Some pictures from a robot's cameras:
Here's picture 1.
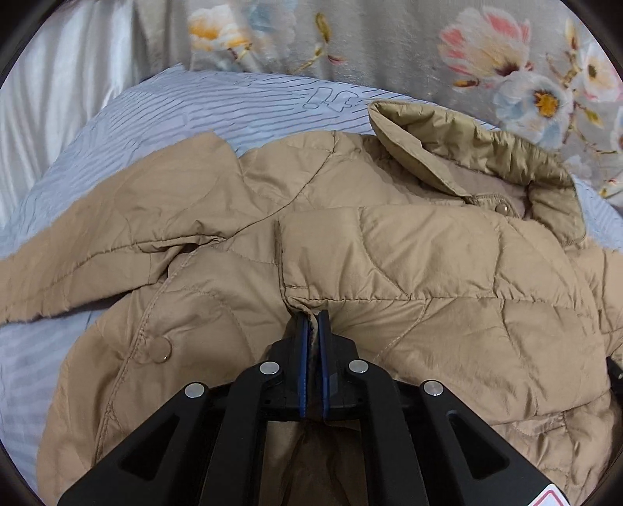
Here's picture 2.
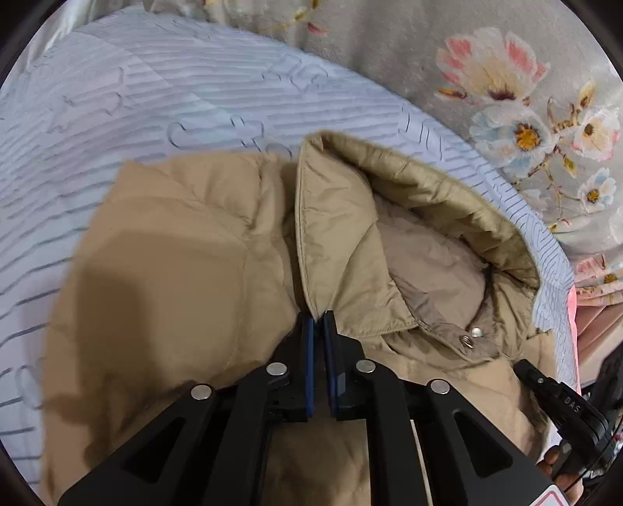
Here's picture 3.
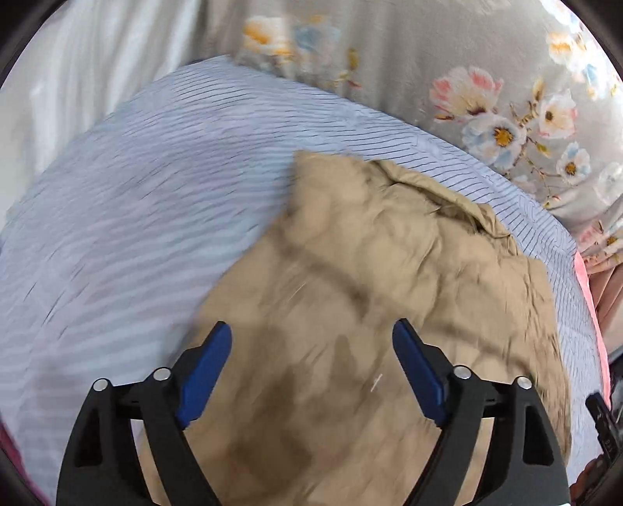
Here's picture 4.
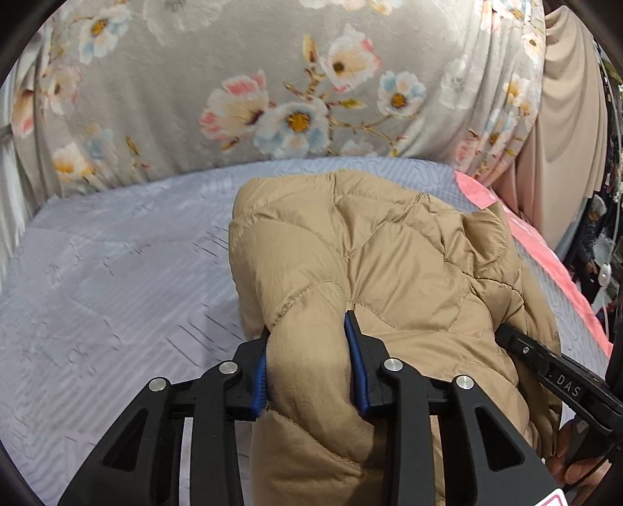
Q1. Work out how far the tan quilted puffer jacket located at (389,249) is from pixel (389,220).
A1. Around 1.4 inches, point to point.

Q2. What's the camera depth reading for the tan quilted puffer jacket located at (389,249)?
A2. Its depth is about 6.4 inches.

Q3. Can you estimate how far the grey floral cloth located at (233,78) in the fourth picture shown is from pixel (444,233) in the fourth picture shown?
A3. approx 21.8 inches

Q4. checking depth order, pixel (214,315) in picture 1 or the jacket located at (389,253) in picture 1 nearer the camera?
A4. Closer: pixel (214,315) in picture 1

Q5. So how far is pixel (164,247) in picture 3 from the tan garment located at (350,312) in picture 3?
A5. Somewhere around 7.8 inches.

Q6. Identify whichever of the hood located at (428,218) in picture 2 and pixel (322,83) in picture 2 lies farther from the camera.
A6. Pixel (322,83) in picture 2, I'd say.

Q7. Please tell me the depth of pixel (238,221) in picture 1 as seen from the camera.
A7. Roughly 5.7 inches.

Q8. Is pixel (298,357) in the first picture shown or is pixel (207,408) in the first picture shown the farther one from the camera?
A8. pixel (298,357) in the first picture shown

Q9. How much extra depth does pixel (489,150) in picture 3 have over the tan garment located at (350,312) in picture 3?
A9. My estimate is 12.5 inches.

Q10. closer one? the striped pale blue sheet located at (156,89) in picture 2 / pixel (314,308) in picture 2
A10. pixel (314,308) in picture 2

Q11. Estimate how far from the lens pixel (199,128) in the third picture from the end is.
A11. The camera is 7.3 inches from pixel (199,128) in the third picture from the end.

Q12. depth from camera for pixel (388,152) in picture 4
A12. Looks like 27.7 inches.

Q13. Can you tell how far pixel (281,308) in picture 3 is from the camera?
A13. It's roughly 7.8 inches from the lens.

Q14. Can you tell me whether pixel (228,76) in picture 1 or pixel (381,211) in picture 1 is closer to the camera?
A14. Pixel (381,211) in picture 1, by the look of it.

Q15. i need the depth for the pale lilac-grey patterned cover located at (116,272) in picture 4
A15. 13.9 inches from the camera.

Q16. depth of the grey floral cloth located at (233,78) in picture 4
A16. It's about 16.5 inches away.

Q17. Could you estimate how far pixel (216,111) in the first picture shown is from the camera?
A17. Around 11.5 inches.

